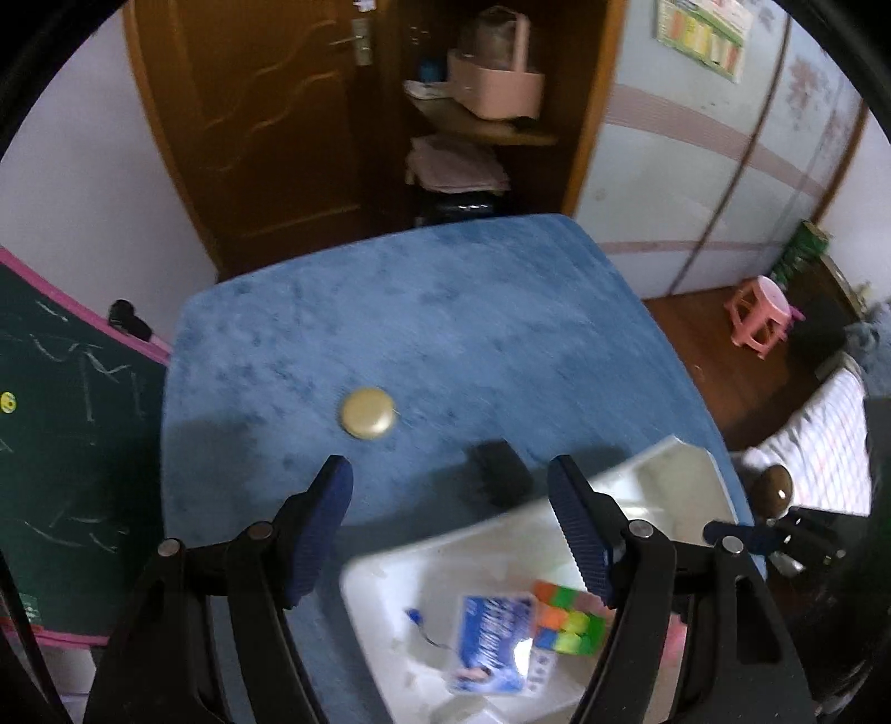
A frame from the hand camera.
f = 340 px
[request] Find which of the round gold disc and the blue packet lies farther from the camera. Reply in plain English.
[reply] Given the round gold disc and the blue packet, the farther one from the lens is the round gold disc.
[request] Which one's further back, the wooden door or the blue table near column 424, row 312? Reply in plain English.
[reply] Of the two, the wooden door and the blue table, the farther is the wooden door.
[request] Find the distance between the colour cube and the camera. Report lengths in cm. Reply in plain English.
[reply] The camera depth at the colour cube is 19.1 cm.
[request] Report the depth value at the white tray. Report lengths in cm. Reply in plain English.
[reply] The distance between the lens and the white tray is 27.0 cm.
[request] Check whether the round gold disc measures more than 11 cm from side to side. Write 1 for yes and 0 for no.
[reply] 0
